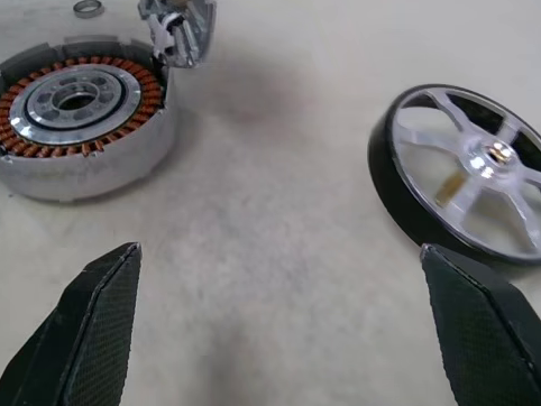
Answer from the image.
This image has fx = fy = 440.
Q1. Find the depth of the motor housing located at x=72, y=131.
A1. 0.153 m

Q2. Find the depth of the spoked rotor located at x=475, y=177.
A2. 0.145 m

Q3. Find the depth of the surface at x=427, y=257.
A3. 0.103 m

